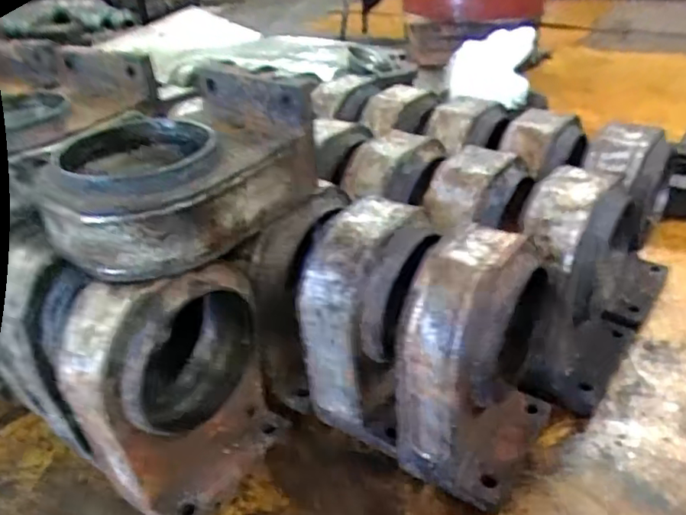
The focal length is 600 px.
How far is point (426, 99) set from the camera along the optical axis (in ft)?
3.94

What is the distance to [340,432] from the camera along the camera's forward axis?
2.743ft

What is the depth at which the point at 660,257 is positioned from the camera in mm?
1236

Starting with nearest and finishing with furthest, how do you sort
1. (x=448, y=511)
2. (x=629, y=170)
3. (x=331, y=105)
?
(x=448, y=511) < (x=629, y=170) < (x=331, y=105)

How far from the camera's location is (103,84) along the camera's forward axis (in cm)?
93.1

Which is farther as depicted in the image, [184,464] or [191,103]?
[191,103]

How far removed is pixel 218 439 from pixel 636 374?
647 millimetres

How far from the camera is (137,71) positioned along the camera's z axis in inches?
35.12

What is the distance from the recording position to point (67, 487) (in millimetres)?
786

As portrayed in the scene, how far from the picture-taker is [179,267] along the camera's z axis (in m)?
0.64

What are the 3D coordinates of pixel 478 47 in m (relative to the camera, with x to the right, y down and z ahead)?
(0.355, -0.549, 1.567)

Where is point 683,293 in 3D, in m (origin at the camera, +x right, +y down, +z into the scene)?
(0.638, 0.068, 1.123)

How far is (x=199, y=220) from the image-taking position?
0.62 meters

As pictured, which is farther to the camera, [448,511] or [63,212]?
[448,511]

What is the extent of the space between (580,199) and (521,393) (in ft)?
0.94

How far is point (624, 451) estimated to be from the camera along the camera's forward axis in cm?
80.5

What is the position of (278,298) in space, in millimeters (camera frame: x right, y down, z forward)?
(-88, 56, 816)

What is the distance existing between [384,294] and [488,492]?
0.879 feet

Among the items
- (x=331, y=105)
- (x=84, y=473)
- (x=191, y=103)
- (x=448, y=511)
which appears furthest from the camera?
(x=331, y=105)

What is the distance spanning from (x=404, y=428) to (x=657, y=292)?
651 mm

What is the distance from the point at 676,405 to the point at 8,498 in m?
0.94

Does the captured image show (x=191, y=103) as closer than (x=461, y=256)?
No

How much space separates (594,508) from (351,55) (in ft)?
5.51
